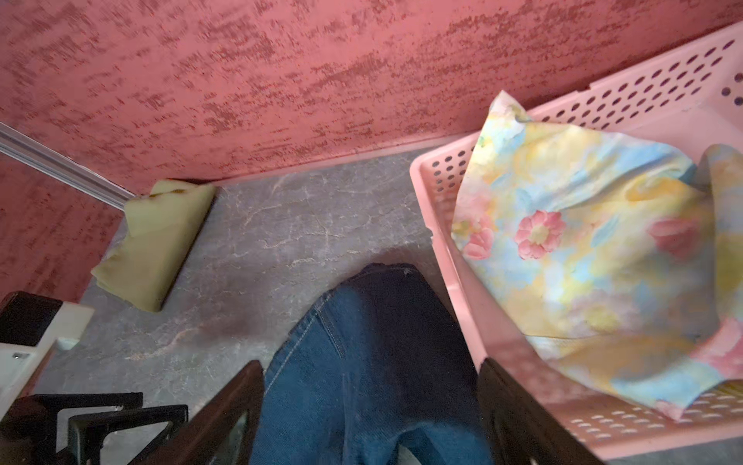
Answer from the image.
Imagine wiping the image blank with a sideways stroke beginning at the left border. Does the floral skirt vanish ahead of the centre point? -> no
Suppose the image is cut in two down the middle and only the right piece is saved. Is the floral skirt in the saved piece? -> yes
